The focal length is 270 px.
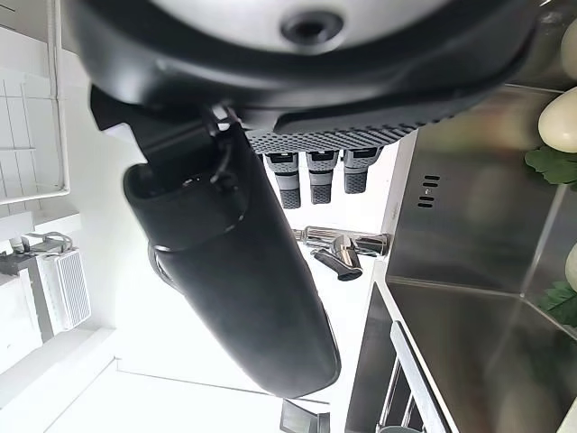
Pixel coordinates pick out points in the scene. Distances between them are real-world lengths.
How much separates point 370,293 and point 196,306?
1.456 ft

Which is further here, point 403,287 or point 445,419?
point 403,287

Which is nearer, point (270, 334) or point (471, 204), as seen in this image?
point (270, 334)

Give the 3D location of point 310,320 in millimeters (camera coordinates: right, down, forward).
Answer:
(6, 26, 74)

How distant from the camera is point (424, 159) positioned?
36.0 cm

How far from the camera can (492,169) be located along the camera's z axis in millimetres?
348

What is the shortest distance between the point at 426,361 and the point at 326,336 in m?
0.288

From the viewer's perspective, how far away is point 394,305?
1.271ft

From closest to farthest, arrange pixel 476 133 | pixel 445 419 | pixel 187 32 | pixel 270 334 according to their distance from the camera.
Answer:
pixel 187 32
pixel 270 334
pixel 445 419
pixel 476 133

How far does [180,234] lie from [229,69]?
0.033 metres

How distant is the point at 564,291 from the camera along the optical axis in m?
0.337

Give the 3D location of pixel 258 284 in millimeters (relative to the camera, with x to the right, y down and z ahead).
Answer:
(-7, 14, 64)

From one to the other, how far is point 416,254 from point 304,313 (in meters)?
0.377

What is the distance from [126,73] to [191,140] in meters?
0.014

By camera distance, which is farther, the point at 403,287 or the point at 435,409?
the point at 403,287

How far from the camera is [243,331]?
72 millimetres

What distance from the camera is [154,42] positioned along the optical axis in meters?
0.038

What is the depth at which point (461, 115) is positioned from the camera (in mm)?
333

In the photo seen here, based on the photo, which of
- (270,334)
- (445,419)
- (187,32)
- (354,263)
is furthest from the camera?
(354,263)

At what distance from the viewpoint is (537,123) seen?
0.326 metres

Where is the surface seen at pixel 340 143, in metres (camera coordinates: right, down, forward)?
(0.018, -0.029, 0.095)

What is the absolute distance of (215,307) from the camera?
67 millimetres

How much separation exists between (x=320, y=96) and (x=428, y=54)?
0.018 metres
